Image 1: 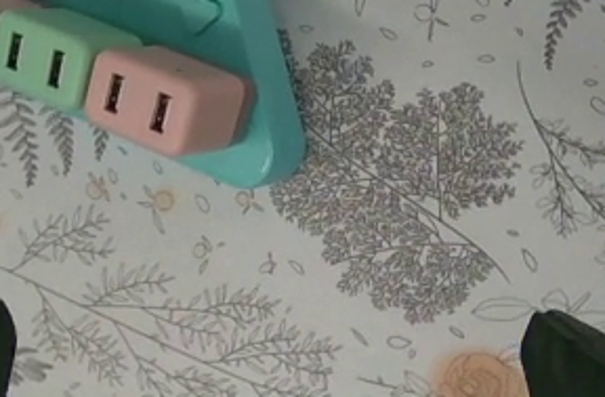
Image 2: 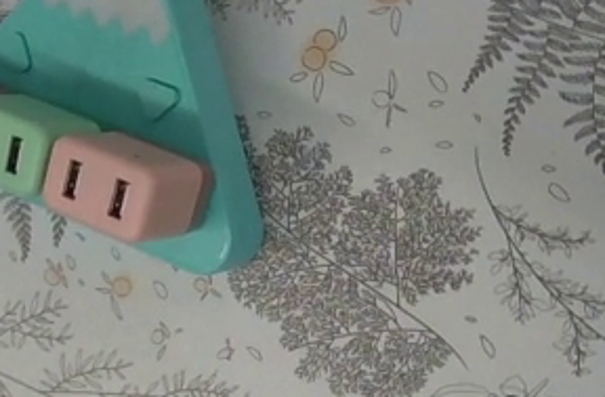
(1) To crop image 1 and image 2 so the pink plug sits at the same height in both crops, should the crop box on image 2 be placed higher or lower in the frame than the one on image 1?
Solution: lower
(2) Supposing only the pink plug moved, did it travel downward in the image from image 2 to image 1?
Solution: no
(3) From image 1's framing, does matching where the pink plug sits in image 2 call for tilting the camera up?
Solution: yes
